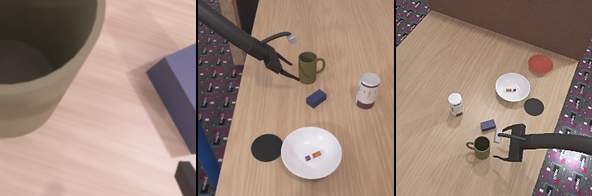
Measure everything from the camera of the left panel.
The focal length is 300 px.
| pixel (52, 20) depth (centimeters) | 15.7 |
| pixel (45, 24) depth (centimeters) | 16.5 |
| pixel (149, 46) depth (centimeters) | 22.9 |
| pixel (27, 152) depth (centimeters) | 18.5 |
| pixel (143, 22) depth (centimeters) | 23.4 |
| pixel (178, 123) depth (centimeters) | 21.3 |
